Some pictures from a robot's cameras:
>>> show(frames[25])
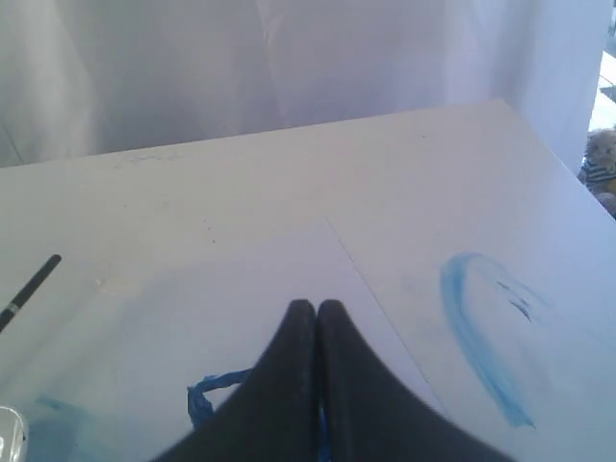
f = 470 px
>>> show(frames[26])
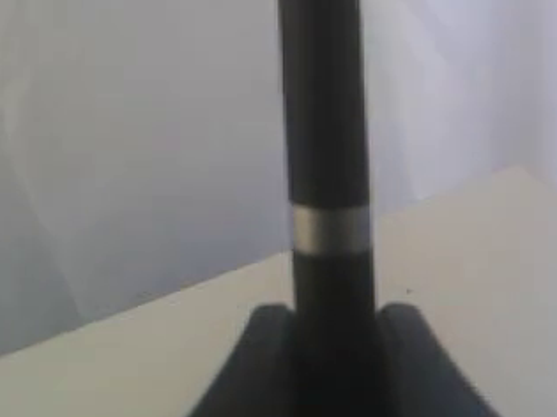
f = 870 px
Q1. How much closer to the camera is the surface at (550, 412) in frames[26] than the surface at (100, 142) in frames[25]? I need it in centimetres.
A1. 30.1 centimetres.

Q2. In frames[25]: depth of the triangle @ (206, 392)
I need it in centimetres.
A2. Approximately 34.1 centimetres.

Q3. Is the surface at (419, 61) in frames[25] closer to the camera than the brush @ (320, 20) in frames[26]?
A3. Nope.

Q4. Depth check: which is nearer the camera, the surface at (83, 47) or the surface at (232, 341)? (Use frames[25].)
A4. The surface at (232, 341).

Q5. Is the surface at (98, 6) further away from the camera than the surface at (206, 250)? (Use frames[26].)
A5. Nope.

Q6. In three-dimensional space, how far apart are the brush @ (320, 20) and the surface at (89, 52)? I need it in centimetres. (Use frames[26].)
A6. Approximately 40.7 centimetres.

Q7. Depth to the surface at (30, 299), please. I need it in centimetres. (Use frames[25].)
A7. Approximately 43.5 centimetres.

